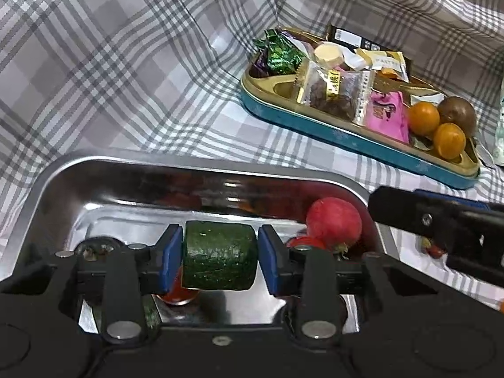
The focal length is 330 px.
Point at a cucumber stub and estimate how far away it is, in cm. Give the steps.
Position in the image: (220, 250)
Endpoints: (218, 289), (222, 222)
Size in pixels = √((222 − 218)² + (289 − 222)²) = 67 px
Real size ≈ 2.9 cm
Depth = focal length × real size ÷ size in pixels = 330 × 2.9 ÷ 67 = 14.3 cm
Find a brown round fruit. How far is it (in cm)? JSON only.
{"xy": [454, 110], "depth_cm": 31.8}
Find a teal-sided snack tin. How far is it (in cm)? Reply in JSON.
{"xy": [265, 96], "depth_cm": 32.9}
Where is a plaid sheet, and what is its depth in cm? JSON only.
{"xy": [45, 12], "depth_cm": 19.8}
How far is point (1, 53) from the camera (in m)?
0.182
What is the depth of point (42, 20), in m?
0.198
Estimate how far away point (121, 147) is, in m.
0.285
